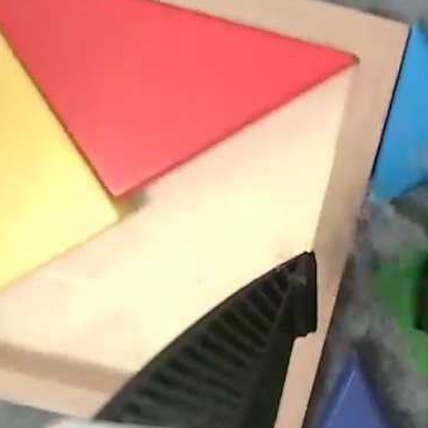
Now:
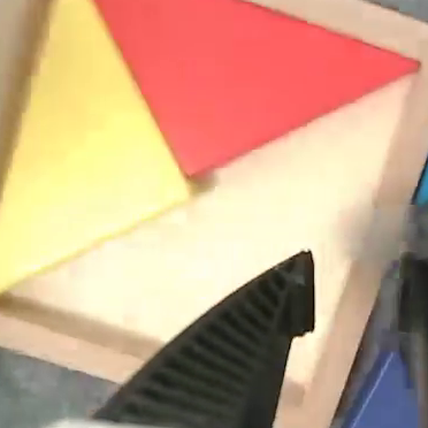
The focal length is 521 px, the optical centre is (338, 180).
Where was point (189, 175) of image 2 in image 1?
[116, 196]
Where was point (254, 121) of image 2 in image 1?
[182, 134]
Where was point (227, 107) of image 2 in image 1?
[151, 121]
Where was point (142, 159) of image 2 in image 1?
[64, 183]
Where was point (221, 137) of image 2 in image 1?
[148, 154]
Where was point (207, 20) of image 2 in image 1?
[121, 26]
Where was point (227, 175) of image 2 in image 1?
[162, 193]
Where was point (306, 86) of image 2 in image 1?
[236, 93]
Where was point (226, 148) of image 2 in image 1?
[154, 166]
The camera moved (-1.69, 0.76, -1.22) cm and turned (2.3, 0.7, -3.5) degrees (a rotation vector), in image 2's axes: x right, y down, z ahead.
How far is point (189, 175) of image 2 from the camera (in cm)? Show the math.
Same point in image 1: (116, 196)
Lens distortion: small
Without the rotation = (116, 196) rotated by (-2.3, -0.7, 3.5) degrees = (107, 203)
Disparity in x = 107 - 189 = -82 px
Pixels from centre = 107 - 338 = -231 px
Depth = (focal length * move right - pixels from centre * move ahead) / disparity = (521 * (-1.69) - (-231) * (-1.22)) / (-82) = (-880.49 - 281.82) / (-82) = -1162.31 / (-82) = 14.2 cm
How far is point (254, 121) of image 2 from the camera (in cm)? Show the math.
Same point in image 1: (182, 134)
Lens distortion: small
Without the rotation = (182, 134) rotated by (-2.3, -0.7, 3.5) degrees = (178, 145)
Disparity in x = 178 - 254 = -76 px
Pixels from centre = 178 - 338 = -160 px
Depth = (focal length * move right - pixels from centre * move ahead) / disparity = (521 * (-1.69) - (-160) * (-1.22)) / (-76) = (-880.49 - 195.2) / (-76) = -1075.69 / (-76) = 14.2 cm
